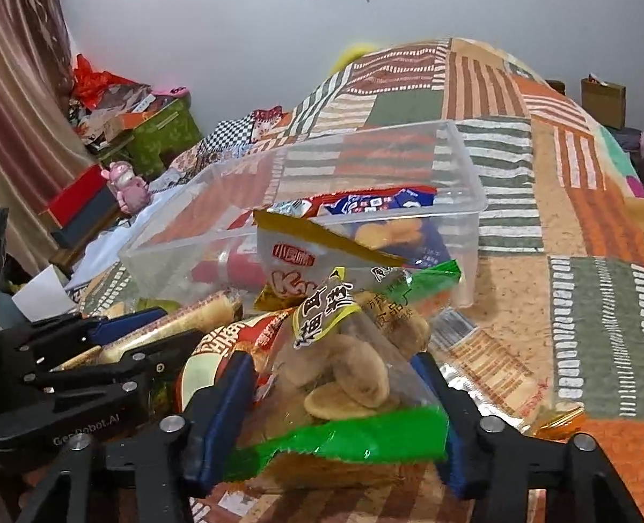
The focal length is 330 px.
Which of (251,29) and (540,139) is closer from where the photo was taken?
(540,139)

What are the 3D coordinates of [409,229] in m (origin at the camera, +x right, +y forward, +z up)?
(0.042, 0.158, 0.016)

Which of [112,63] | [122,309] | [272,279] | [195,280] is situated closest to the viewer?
[272,279]

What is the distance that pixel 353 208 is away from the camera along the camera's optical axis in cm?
23.7

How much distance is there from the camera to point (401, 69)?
1.672 feet

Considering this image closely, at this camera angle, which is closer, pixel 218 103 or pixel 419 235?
pixel 419 235

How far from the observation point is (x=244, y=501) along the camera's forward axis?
0.12 metres

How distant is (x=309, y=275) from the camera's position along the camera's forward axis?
0.15 metres

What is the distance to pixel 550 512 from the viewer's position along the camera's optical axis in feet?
0.16

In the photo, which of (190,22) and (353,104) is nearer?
(353,104)

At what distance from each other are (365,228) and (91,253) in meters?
0.95

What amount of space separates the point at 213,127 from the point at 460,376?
1.95m

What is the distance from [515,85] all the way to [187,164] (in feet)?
3.46

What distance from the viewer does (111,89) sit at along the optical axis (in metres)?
1.54

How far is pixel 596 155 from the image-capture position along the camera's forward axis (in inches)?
11.69

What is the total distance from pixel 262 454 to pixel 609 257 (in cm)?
24.2

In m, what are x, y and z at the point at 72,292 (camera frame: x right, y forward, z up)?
(-0.664, 0.696, -0.070)

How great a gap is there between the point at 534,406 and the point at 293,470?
10.1 cm

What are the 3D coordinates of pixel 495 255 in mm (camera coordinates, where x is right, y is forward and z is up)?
(122, 212, 6)

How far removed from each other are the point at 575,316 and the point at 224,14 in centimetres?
177.6

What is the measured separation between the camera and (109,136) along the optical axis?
1295 millimetres

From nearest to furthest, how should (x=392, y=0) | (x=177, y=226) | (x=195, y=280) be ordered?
(x=195, y=280) → (x=177, y=226) → (x=392, y=0)

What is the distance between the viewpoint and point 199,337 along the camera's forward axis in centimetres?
17.6
